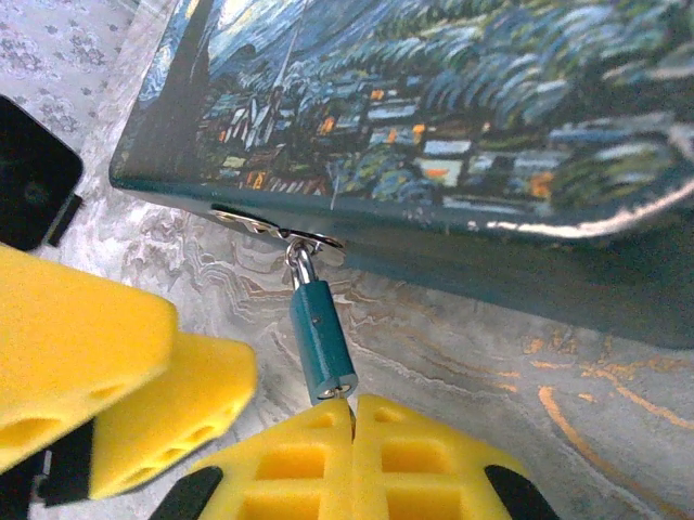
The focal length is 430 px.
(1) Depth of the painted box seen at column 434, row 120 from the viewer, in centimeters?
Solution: Roughly 6.1 cm.
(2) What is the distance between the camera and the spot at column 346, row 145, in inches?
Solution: It's about 2.8 in away.
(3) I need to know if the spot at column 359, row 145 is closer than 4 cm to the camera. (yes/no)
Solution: No.
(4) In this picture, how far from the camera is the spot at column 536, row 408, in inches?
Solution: Roughly 4.1 in from the viewpoint.
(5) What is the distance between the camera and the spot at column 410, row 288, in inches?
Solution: I'd say 5.5 in.
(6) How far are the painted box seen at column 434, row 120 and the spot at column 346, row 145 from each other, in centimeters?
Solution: Roughly 1.6 cm in a straight line.
